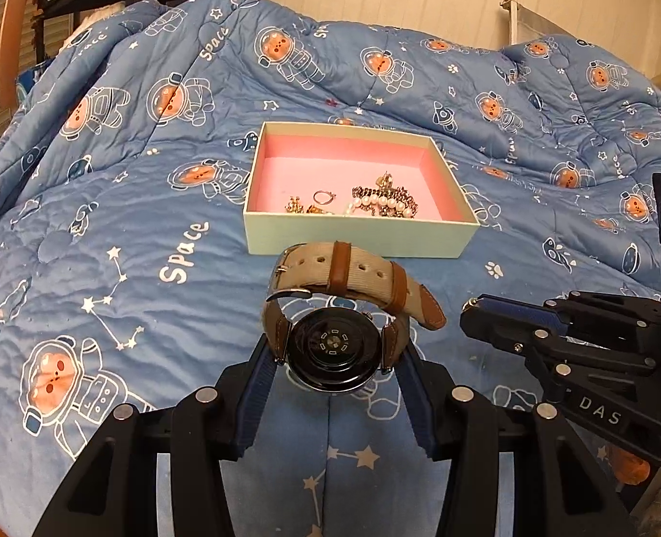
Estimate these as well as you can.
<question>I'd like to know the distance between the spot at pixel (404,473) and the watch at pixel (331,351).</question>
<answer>approx. 93 millimeters</answer>
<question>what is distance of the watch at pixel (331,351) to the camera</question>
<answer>approx. 114 millimeters</answer>
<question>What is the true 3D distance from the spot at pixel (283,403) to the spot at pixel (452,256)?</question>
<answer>approx. 202 millimeters</answer>
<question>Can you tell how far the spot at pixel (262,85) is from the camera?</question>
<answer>approx. 418 millimeters</answer>
